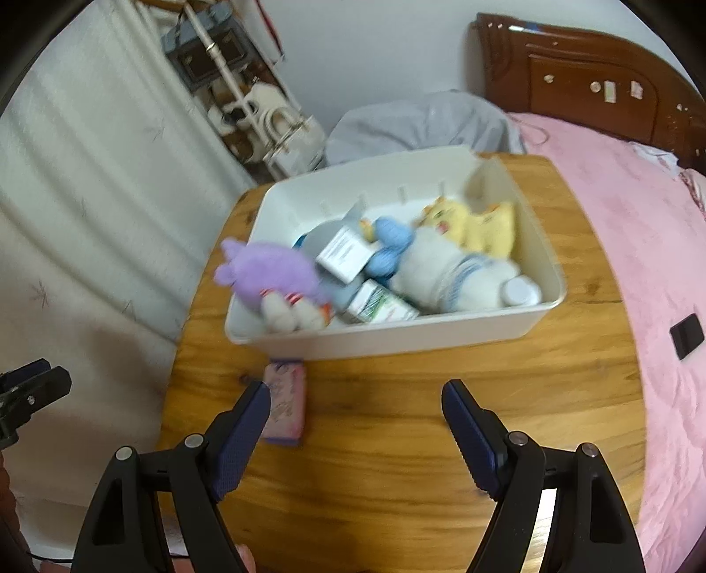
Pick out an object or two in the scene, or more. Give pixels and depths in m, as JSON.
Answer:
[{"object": "table", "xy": [397, 441], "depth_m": 0.227}, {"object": "bin", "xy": [397, 337], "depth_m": 0.219}]

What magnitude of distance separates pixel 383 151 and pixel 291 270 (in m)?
0.50

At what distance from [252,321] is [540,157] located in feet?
1.75

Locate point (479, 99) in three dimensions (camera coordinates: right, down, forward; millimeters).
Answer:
(313, -542, 489)

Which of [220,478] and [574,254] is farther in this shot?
[574,254]

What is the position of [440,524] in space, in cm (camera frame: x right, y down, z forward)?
(7.3, 18.8, 17.7)

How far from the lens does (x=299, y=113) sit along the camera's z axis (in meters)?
0.58

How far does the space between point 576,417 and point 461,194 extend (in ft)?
1.03

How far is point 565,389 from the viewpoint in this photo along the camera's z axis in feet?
0.65

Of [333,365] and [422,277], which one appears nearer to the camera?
[422,277]

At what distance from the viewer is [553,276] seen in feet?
0.58

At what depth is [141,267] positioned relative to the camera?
0.36 metres

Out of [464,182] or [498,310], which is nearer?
[498,310]

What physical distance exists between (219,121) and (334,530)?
863mm

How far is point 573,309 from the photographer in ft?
0.75

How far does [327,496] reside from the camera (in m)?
0.22

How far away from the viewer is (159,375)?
40.4 cm

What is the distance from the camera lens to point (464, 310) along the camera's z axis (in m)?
0.20
